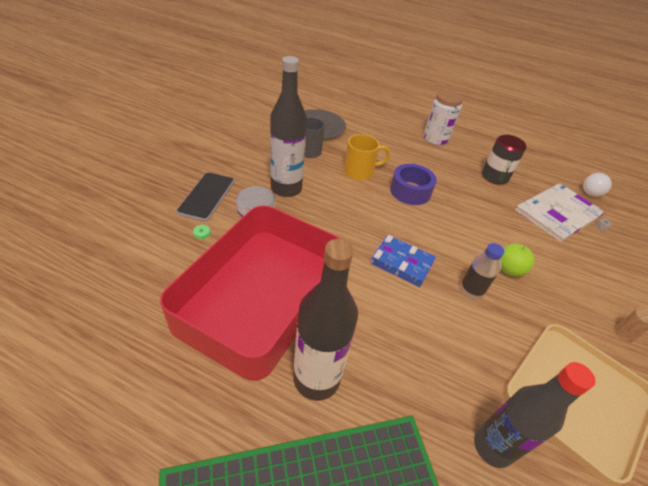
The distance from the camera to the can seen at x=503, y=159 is 0.994 m.
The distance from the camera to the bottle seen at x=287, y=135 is 0.820 m.
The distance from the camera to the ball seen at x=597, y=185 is 1.014 m.
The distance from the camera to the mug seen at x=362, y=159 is 0.966 m.
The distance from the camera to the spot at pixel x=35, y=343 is 0.634 m.
